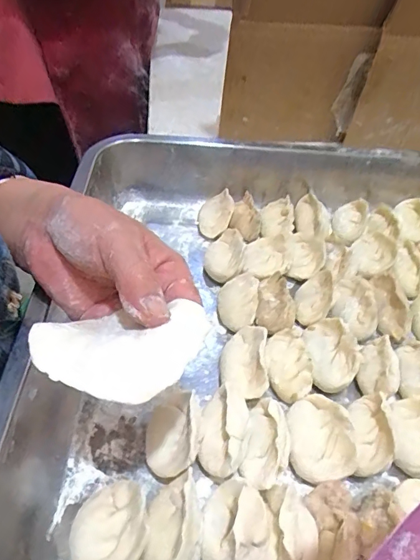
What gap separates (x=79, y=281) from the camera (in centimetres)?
26.4

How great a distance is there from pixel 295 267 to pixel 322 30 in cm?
33.4

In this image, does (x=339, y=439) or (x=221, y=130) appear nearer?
(x=339, y=439)

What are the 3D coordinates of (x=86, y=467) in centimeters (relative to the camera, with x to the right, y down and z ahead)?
(-7.6, 11.5, 27.6)

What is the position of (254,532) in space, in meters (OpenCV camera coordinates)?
(0.023, 0.128, 0.228)

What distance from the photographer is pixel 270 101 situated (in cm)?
59.8

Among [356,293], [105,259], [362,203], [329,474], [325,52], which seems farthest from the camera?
[325,52]

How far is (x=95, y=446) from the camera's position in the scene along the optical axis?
0.286 metres

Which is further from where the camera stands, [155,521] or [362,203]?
[362,203]

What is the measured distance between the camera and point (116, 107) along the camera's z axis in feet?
2.593

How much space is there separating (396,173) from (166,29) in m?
0.804

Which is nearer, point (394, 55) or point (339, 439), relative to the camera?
point (339, 439)

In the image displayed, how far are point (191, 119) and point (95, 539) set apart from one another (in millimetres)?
570

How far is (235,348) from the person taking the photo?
0.335 metres

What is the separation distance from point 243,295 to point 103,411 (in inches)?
5.58

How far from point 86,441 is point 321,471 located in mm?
149

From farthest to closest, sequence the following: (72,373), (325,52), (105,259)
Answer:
(325,52), (105,259), (72,373)

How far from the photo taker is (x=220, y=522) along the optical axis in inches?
9.67

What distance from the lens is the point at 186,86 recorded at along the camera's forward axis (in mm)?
768

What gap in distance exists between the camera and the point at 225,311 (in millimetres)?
368

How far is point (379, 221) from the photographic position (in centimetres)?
45.4

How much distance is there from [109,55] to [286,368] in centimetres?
67.4

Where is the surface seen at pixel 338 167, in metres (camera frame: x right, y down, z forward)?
(0.137, -0.120, 0.471)
